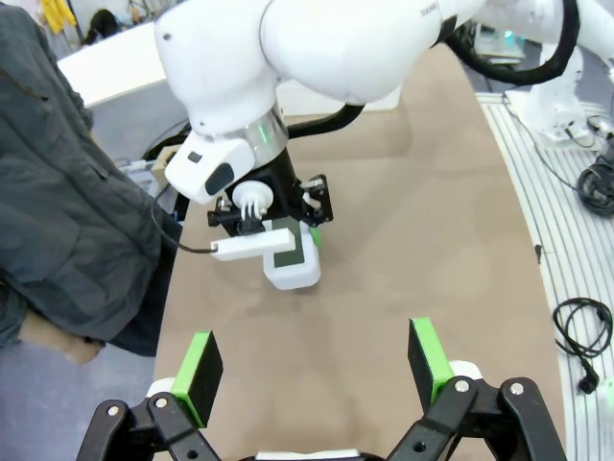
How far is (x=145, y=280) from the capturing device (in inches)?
24.88

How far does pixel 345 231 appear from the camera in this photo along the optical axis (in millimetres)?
548

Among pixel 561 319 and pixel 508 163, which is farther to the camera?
pixel 508 163

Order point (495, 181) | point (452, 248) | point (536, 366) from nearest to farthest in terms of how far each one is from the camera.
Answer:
point (536, 366) → point (452, 248) → point (495, 181)

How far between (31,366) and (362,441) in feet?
6.856

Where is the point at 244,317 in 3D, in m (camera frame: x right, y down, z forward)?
(-0.096, 0.119, 0.496)

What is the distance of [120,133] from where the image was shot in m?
2.348

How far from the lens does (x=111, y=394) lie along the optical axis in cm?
137.5

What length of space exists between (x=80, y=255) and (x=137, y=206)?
0.160 m

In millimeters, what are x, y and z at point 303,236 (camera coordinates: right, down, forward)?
(-8, 1, 461)

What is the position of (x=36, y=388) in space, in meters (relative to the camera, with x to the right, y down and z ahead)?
(-1.556, 0.867, 1.406)

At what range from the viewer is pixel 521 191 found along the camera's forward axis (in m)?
0.699

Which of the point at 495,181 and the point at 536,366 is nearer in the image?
the point at 536,366

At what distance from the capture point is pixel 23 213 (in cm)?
38.6

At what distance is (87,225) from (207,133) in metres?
0.356

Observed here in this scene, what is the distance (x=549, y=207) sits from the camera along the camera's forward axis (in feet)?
2.190

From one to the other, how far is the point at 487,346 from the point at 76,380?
187.4cm

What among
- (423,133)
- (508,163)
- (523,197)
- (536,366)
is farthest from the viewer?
(508,163)

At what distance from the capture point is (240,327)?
0.488 m

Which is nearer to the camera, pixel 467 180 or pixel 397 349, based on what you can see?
pixel 397 349

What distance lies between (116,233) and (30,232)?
177mm

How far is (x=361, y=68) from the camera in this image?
22.3 cm

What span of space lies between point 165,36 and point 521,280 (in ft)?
1.786
